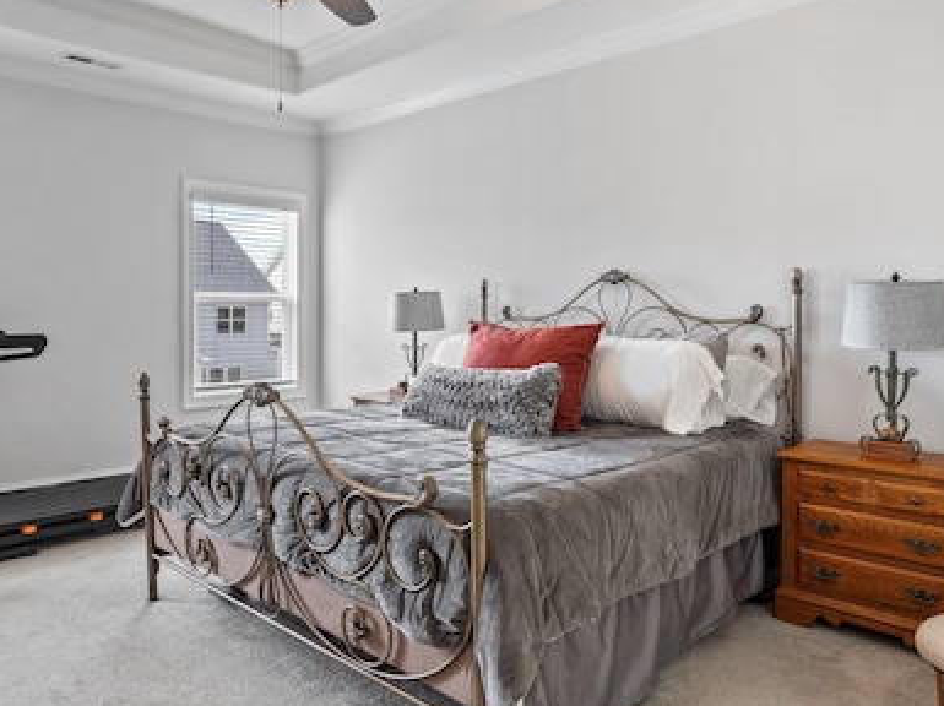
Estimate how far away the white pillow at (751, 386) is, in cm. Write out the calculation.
Opposite edges: (750, 355), (750, 422)
Actual span: about 29.6 cm
Span in the image = 422 - 355 = 67 px
Focal length: about 760 px
Distance = focal length * actual span / span in the image = 760 * 29.6 / 67 = 335.8 cm
